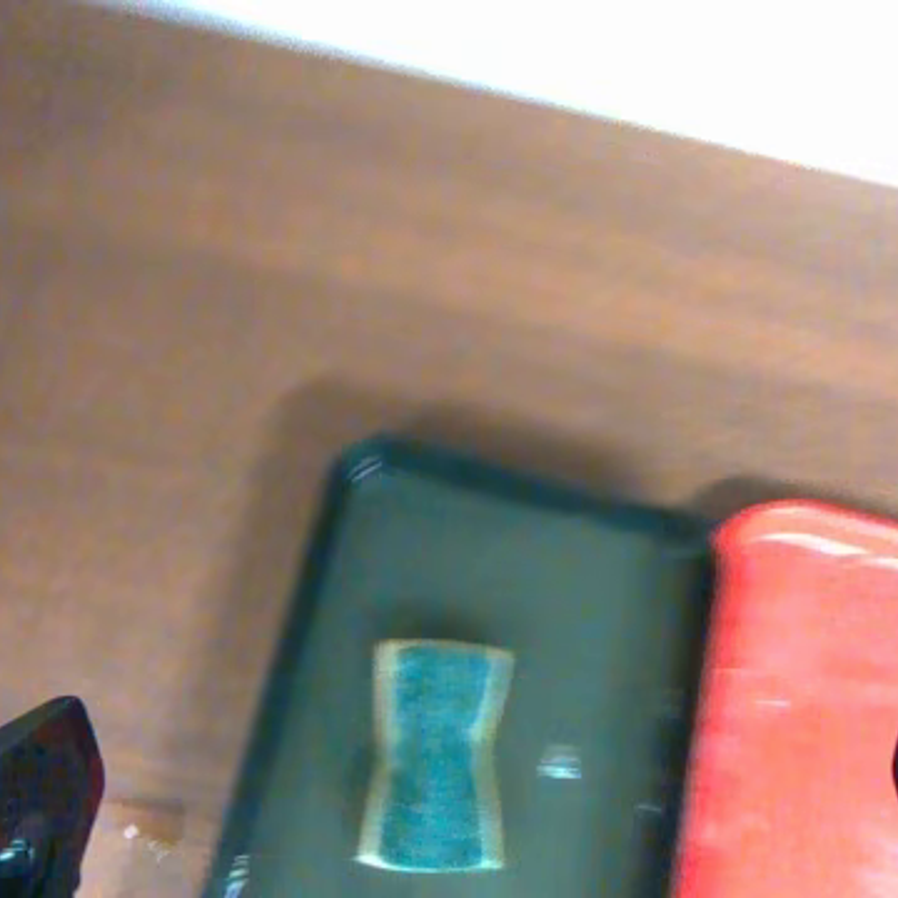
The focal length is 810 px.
How do I reposition the tool tip sideways and up or down so it's aimed at the sponge?
a. 3.0 cm left, 21.1 cm down b. 3.0 cm right, 21.1 cm down c. 3.0 cm right, 21.1 cm up d. 3.0 cm left, 21.1 cm up
a.
What side-to-side motion aligns the claw with the dark tray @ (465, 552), in centimeters?
1.9 cm left
Along the approach vector, what's the offset from the TCP to the sponge?
a. 33.5 cm b. 16.4 cm
b.
Would moving the gripper 37 cm in its pointing direction leave it still before the dark tray?
a. Yes b. No
b.
